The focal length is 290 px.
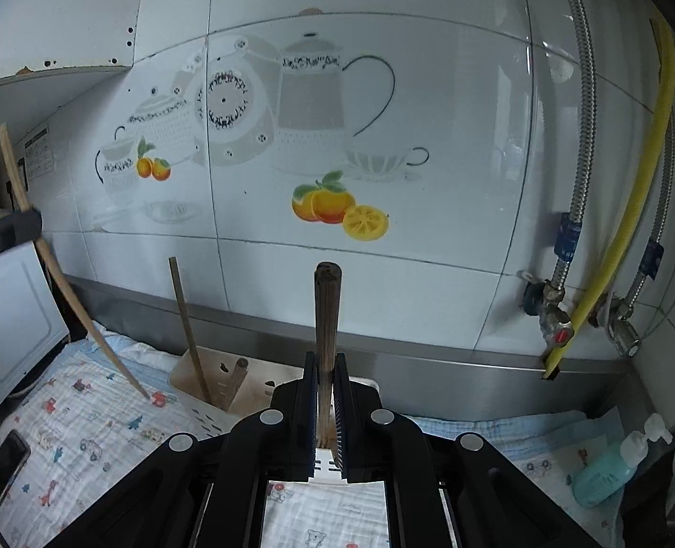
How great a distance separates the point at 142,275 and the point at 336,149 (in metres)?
0.35

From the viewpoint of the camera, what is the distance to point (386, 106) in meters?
0.23

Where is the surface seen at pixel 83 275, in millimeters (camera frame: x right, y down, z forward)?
(-526, -5, 434)

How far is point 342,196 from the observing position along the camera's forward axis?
0.915 ft

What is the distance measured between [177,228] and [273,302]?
160mm

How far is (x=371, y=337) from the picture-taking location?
35.0 cm

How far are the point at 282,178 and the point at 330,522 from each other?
37.2 centimetres

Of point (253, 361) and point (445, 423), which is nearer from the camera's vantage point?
point (253, 361)

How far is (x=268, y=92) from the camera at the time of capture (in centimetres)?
24.0

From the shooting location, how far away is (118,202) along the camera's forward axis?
33.2 cm

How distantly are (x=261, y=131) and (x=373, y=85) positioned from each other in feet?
0.39

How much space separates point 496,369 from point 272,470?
32.9 cm

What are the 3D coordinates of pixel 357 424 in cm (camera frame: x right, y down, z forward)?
(0.6, 4.3, 7.5)

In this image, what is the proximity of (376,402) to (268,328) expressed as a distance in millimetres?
288

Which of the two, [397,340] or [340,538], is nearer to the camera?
[340,538]

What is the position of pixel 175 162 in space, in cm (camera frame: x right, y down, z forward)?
(-19.0, -13.7, 29.1)

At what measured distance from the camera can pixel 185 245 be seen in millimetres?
344

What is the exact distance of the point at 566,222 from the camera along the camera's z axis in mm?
210

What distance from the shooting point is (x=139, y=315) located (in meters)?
0.40

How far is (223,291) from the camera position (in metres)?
0.37

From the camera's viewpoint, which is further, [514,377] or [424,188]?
[514,377]
